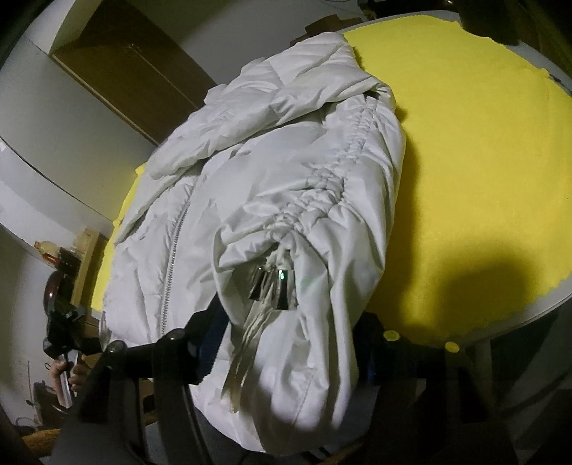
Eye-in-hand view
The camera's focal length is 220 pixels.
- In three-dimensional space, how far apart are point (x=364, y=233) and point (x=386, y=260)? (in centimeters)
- About 5.2 cm apart.
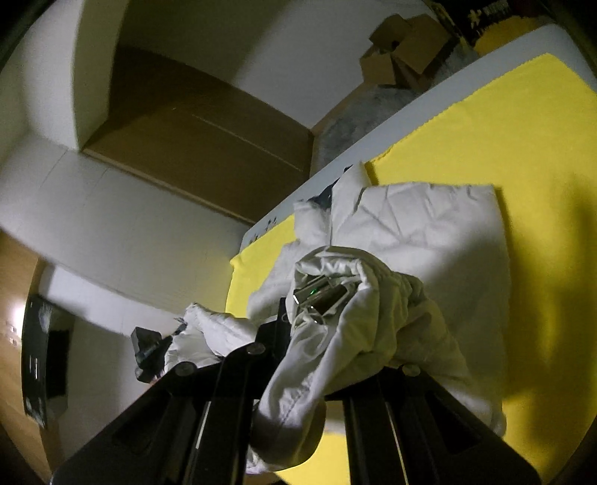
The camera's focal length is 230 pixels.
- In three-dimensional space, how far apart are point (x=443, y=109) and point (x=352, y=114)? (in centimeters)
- About 122.9 cm apart.
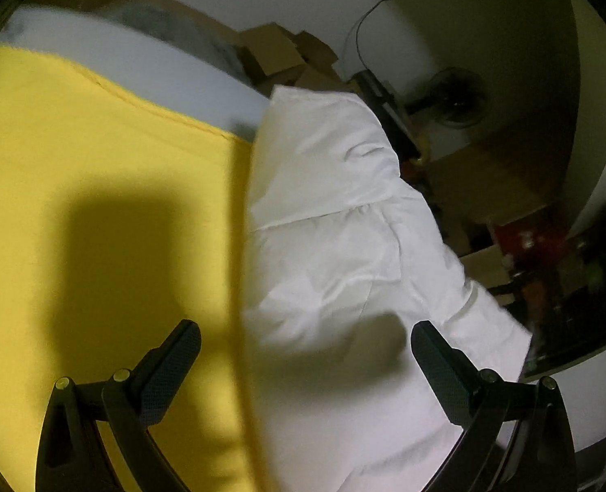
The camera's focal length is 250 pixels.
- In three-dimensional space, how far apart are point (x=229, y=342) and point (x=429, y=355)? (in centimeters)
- About 10.6 cm apart.
